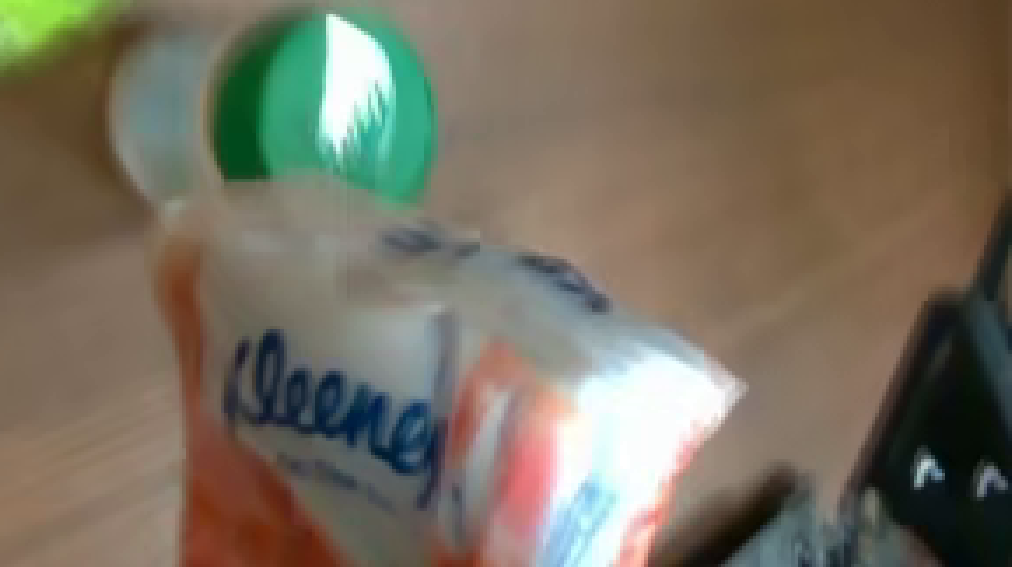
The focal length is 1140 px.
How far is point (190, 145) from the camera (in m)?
0.32
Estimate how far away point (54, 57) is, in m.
0.34
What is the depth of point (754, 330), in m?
0.64
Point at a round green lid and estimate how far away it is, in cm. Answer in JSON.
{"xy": [327, 89], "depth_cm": 30.6}
